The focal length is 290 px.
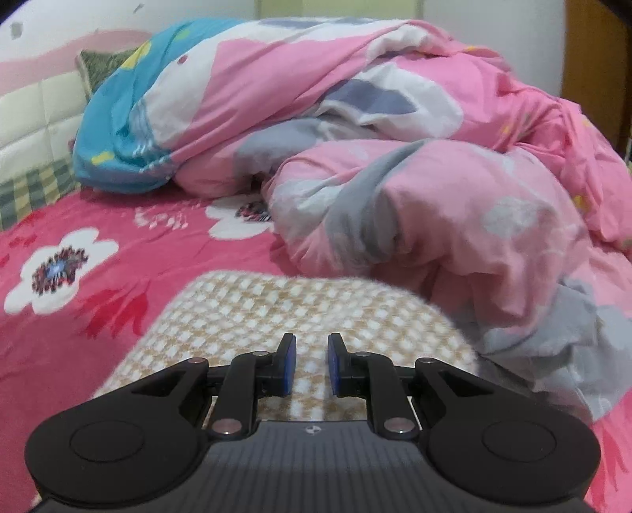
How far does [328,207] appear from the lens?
265mm

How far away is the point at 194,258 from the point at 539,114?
711 mm

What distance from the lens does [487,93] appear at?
1.357ft

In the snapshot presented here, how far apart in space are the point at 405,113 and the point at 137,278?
47.3cm

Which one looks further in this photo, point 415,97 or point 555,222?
point 415,97

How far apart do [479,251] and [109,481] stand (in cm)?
20.2

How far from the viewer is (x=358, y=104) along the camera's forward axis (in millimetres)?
416

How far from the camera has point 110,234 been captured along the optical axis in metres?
0.406

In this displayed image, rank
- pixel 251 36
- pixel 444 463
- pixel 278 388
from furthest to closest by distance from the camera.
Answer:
pixel 251 36 > pixel 278 388 > pixel 444 463

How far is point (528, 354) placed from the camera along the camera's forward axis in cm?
16.7

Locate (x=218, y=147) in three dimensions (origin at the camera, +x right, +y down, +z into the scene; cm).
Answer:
(-16.2, -21.1, 45.2)

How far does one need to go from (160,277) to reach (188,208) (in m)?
0.199

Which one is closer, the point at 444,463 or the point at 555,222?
the point at 444,463

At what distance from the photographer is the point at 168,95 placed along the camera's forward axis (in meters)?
0.400

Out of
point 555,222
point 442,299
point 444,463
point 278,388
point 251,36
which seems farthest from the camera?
point 251,36

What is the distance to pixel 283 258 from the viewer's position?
0.357m

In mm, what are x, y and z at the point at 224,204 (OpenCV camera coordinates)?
(-160, -119, 500)

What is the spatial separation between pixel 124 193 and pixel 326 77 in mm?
488

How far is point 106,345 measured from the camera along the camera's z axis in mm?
241

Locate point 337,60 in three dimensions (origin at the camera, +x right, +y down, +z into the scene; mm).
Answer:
(39, -343, 388)

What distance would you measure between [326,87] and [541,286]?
414mm

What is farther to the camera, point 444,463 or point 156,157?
point 156,157

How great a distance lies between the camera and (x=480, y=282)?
18.8 centimetres
